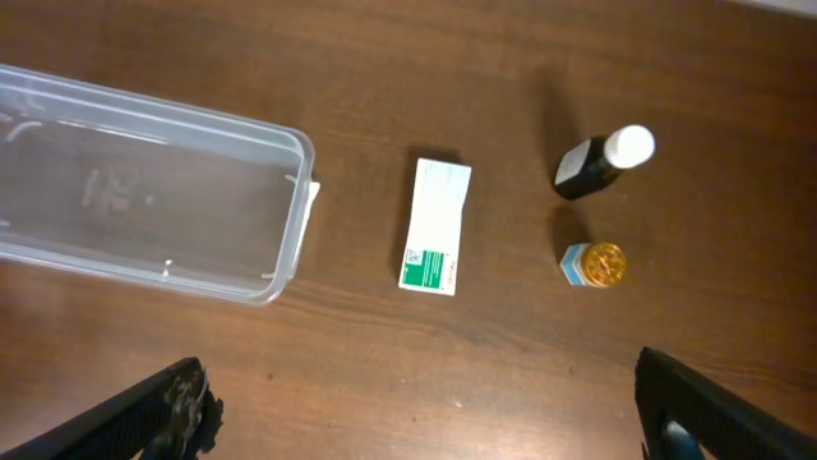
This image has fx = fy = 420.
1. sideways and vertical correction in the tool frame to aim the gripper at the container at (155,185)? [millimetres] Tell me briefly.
Go 241mm to the left and 55mm down.
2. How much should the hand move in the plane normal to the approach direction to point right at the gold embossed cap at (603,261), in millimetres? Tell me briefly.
It's 175mm to the right and 108mm down.
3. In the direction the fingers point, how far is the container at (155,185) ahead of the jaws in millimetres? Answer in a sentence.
The axial distance from the jaws to the container at (155,185) is 301mm.
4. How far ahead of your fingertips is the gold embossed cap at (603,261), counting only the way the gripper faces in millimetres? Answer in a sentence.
To be level with the gold embossed cap at (603,261), the gripper must still advance 252mm.
